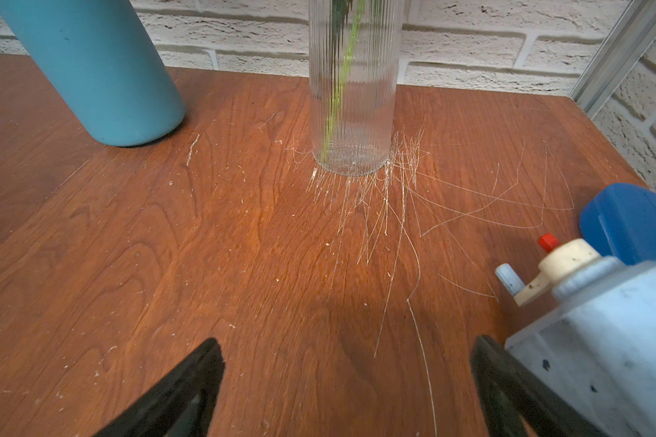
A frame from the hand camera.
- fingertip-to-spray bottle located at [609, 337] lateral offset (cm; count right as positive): 10
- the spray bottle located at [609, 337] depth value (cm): 10
